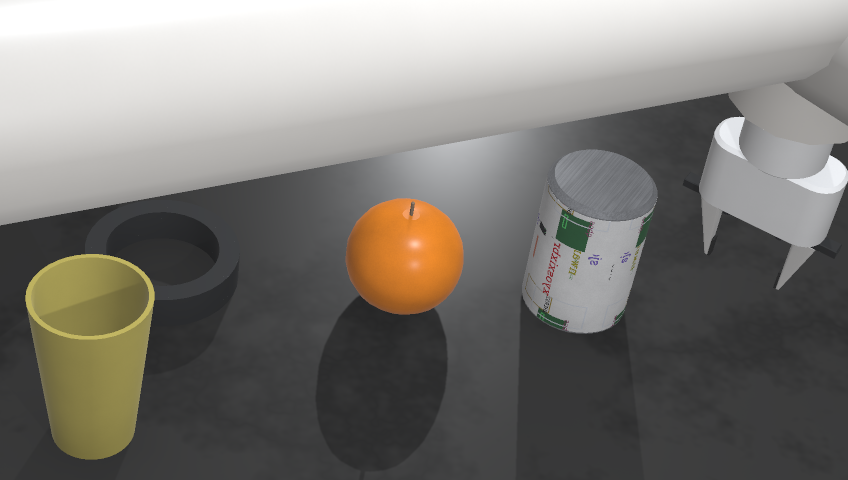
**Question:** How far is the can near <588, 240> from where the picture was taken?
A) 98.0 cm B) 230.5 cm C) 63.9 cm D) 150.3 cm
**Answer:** A) 98.0 cm

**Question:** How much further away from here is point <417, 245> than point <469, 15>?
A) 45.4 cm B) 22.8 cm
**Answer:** A) 45.4 cm

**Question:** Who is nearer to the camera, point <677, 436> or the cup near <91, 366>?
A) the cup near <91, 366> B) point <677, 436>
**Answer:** A) the cup near <91, 366>

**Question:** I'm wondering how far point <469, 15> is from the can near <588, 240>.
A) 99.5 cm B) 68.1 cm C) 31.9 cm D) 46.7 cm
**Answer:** D) 46.7 cm

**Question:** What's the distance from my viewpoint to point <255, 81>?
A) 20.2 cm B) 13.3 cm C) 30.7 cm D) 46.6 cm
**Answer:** D) 46.6 cm

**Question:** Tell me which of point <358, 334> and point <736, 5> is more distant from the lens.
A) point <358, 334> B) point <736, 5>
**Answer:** A) point <358, 334>

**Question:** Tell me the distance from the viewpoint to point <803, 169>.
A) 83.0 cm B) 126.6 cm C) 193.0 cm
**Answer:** A) 83.0 cm

